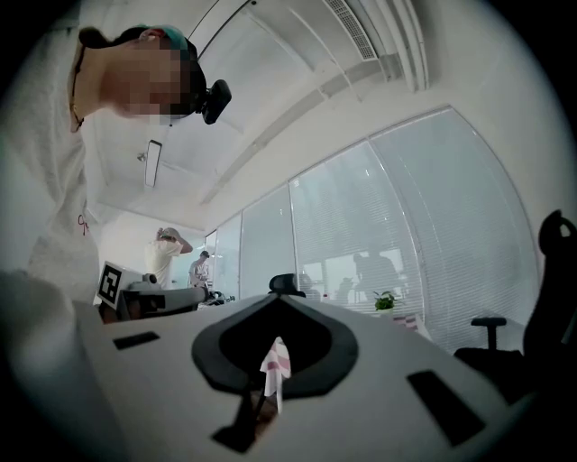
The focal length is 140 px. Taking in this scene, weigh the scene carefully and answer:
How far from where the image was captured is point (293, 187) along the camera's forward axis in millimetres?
1720

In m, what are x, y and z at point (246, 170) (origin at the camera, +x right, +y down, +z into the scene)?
(-0.756, -1.242, 2.728)

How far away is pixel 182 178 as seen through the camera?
108.63 inches

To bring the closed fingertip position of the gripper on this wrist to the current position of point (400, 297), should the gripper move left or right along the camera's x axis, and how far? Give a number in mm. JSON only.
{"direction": "right", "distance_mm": 869}

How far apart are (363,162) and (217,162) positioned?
2.723 metres

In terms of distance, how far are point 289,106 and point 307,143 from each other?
0.722 metres

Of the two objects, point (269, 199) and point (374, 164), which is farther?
point (269, 199)

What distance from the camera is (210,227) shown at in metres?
3.399

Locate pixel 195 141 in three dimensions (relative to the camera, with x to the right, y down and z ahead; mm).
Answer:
(-1599, -1621, 1998)

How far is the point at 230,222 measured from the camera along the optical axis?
8.774 feet

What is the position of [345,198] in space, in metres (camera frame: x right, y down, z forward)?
(0.615, -0.299, 1.223)

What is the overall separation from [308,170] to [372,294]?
1481 millimetres

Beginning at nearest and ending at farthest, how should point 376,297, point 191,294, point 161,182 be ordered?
1. point 191,294
2. point 376,297
3. point 161,182

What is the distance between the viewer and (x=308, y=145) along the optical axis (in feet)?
5.548

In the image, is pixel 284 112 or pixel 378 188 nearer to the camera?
pixel 378 188

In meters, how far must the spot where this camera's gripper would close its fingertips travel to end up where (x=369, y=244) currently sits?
1.153

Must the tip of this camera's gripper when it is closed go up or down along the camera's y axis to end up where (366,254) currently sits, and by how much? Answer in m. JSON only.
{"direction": "down", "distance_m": 0.152}

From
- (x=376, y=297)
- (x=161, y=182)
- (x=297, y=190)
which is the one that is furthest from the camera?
(x=161, y=182)

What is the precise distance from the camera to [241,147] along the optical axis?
227.0 cm

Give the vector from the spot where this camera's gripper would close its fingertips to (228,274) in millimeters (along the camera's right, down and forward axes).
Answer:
(-950, 768, 2173)

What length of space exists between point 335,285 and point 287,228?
0.838 metres

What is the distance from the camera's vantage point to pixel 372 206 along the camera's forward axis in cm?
103.9

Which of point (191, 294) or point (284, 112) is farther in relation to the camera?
point (284, 112)

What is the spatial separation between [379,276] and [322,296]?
0.532m

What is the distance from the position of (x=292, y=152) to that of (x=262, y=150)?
930 millimetres

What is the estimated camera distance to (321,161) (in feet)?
4.921

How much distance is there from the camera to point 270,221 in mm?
1854
